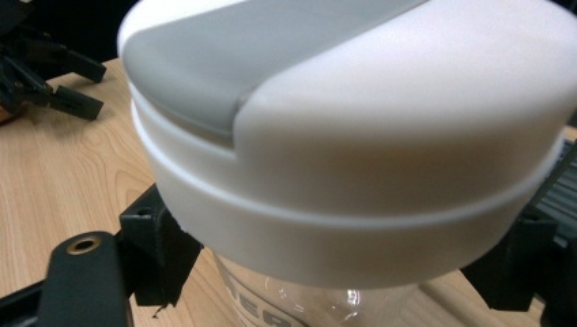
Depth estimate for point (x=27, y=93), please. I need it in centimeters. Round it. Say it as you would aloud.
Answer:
twenty-six centimetres
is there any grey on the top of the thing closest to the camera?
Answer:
yes, there's a grey section on top of it.
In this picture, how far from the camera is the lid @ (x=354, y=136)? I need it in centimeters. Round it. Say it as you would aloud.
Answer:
four centimetres
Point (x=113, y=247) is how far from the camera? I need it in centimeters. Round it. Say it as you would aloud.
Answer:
six centimetres
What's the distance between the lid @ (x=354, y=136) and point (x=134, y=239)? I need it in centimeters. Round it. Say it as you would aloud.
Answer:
six centimetres
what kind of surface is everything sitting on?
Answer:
a light wooden tabletop
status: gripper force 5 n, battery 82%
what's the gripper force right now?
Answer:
5 n
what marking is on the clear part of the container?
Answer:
printed capital letters
